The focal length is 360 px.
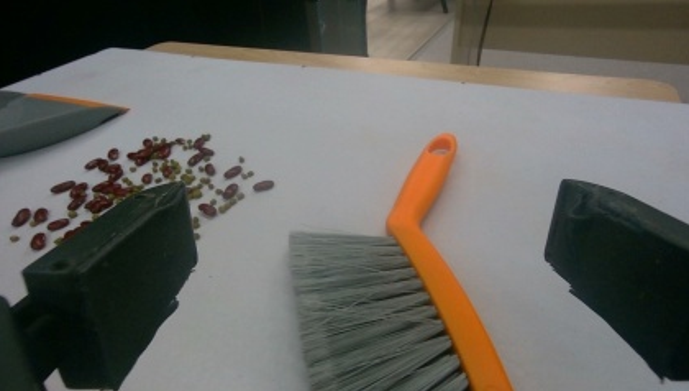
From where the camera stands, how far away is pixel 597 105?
321 millimetres

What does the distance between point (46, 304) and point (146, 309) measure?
0.055ft

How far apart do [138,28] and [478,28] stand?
124.0 cm

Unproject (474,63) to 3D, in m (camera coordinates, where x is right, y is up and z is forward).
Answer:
(0.530, 0.537, 1.444)

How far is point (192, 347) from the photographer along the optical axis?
0.175 meters

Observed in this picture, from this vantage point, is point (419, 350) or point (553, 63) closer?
point (419, 350)

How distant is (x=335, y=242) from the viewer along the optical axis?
8.30 inches

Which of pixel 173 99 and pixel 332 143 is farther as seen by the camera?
pixel 173 99

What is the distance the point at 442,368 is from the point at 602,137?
0.794 ft

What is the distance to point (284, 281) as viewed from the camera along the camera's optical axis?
0.658 feet

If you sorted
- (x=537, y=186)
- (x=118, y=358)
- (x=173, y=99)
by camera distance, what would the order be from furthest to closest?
(x=173, y=99)
(x=537, y=186)
(x=118, y=358)

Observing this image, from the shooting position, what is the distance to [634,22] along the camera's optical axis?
3.708ft

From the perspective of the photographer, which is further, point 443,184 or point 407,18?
point 407,18

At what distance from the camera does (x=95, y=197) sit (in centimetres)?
27.7

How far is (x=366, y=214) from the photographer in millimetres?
237

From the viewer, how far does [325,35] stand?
5.476 ft

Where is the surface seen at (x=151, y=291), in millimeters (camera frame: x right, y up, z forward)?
(-38, -19, 70)

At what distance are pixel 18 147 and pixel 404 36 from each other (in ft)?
9.052

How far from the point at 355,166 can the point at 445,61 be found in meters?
2.206

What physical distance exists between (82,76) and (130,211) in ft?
1.900

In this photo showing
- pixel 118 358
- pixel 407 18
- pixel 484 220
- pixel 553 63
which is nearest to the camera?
pixel 118 358

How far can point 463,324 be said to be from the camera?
15.8 centimetres

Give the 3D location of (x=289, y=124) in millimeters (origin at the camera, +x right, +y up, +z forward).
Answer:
(-53, 69, 345)
